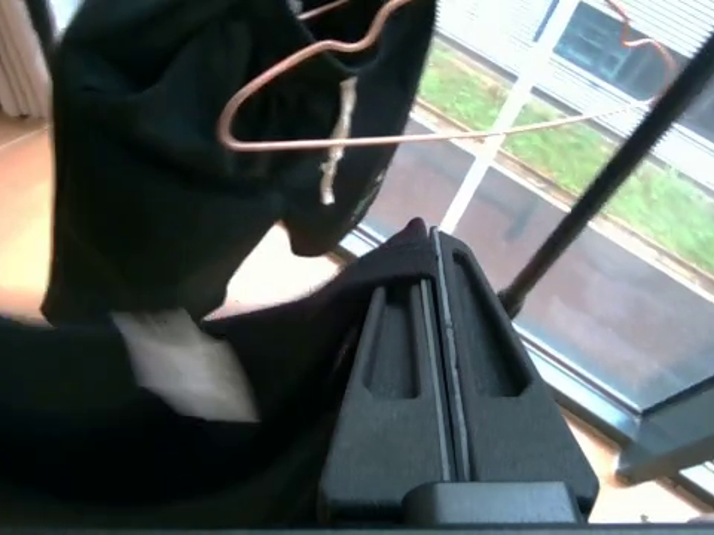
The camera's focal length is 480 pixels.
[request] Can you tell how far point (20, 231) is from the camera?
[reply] 134.4 centimeters
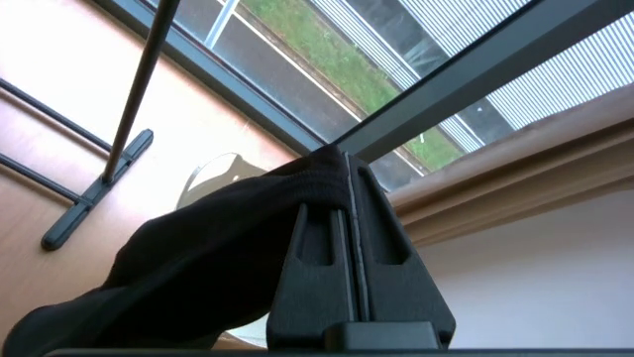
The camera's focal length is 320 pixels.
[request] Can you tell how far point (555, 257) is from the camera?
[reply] 83.7 centimeters
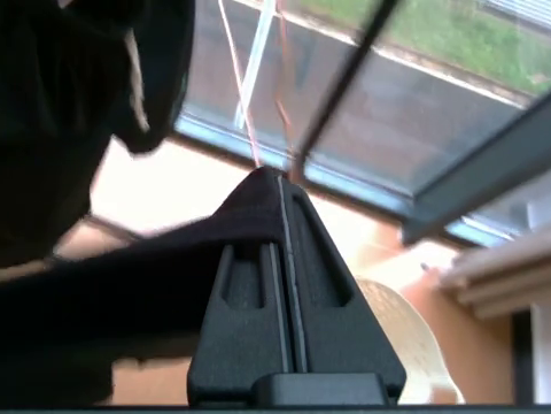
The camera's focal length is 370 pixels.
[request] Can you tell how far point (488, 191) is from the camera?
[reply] 116.7 centimeters
